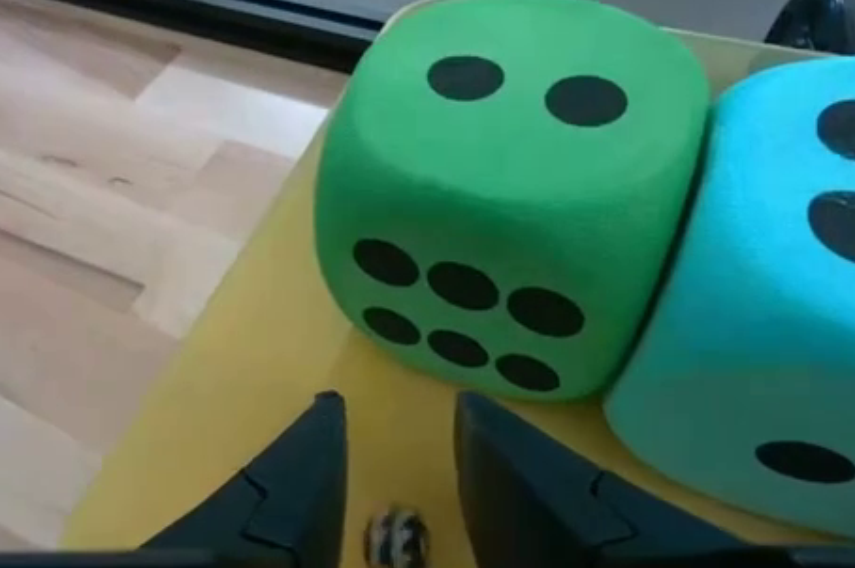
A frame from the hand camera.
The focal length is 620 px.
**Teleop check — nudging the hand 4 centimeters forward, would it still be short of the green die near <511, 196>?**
no

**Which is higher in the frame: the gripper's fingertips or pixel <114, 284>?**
In the frame, pixel <114, 284> appears higher than the gripper's fingertips.

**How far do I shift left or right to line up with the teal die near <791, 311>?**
Probably 6.5 centimeters to the right.

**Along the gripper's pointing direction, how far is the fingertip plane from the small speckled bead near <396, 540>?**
That'd be 3.7 centimeters.

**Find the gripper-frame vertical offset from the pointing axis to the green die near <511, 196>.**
Move 3.7 centimeters up.

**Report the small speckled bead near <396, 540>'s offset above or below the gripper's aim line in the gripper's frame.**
It's 5.5 centimeters down in the gripper's frame.

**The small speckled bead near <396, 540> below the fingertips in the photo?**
Yes.

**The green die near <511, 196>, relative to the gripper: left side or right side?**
Right, no doubt.

